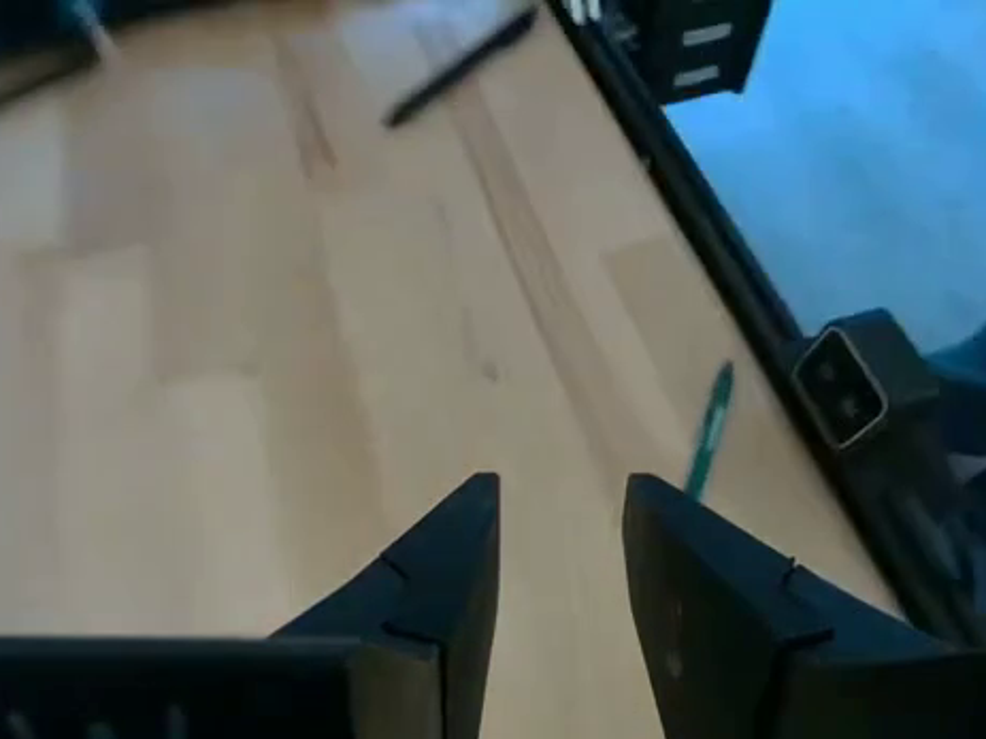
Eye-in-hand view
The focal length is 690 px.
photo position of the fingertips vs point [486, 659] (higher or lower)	higher
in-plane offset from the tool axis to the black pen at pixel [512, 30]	0.5 cm to the left, 12.5 cm up
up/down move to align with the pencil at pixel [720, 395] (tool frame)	5.8 cm down
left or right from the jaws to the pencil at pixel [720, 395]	right
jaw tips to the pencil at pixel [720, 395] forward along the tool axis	21.0 cm
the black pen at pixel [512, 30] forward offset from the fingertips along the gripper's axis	41.4 cm
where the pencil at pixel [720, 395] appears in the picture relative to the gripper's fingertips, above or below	above
